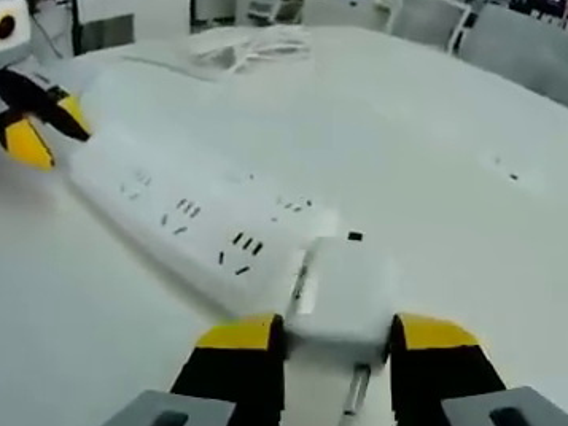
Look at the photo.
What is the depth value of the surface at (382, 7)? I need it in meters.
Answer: around 2.113 m
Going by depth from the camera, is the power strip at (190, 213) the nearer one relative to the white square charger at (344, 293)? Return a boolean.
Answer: false
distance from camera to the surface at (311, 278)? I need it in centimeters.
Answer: around 11.9 cm
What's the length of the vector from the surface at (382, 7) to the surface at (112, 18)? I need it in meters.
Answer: around 1.921 m
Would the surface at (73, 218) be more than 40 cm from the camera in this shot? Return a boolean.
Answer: false
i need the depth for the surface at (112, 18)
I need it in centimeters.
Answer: around 157.4 cm
